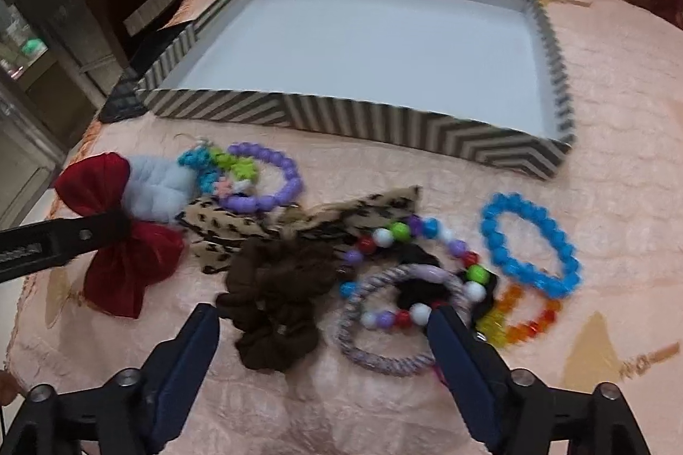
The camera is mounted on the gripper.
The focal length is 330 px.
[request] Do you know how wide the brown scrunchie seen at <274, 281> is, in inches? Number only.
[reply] 1.7
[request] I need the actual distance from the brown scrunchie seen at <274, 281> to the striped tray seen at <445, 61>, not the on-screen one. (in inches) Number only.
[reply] 8.2
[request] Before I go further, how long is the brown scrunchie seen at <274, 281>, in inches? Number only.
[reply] 2.7
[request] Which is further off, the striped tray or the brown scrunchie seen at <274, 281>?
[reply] striped tray
